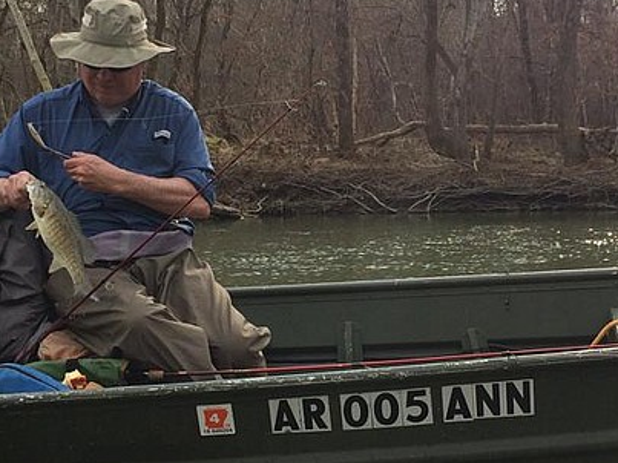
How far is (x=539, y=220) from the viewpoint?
1851 cm

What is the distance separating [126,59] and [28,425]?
1487 millimetres

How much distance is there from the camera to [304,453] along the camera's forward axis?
4.27 metres

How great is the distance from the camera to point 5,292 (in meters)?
4.64

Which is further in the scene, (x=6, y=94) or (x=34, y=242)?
(x=6, y=94)

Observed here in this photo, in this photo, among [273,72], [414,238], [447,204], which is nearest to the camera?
[414,238]

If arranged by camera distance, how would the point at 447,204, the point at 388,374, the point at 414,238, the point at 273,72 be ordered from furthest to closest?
the point at 273,72 → the point at 447,204 → the point at 414,238 → the point at 388,374

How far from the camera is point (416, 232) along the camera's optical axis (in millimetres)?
16928

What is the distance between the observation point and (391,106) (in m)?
33.5

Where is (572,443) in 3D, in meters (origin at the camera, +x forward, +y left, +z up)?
(4.14, -0.99, -0.80)

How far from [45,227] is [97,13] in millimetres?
932

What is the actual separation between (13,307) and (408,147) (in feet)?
70.7

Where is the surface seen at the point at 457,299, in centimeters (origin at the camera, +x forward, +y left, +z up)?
(569, -76, -35)

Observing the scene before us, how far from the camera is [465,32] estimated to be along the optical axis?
24.3 metres

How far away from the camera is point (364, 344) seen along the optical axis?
5.78m

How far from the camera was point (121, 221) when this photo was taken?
4.64 metres

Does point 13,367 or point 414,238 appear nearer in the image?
point 13,367

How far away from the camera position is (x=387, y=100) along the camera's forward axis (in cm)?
3429

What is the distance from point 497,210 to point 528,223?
1874mm

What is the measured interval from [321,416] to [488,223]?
47.1 feet

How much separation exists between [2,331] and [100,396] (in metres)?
0.80

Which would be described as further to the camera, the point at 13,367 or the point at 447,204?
the point at 447,204

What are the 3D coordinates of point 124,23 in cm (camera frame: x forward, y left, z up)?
(450, 74, 84)
